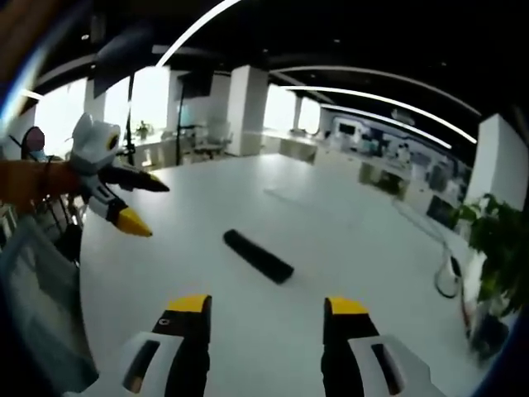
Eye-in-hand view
**Question:** Not the length, the width: how wide is the remote at <258, 255>? (Unit: inches) Return JSON.
**Answer:** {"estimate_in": 1.5}

**Question:** How far does the camera sit from the remote at <258, 255>? (Unit: inches) Return JSON.
**Answer:** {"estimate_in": 11.8}

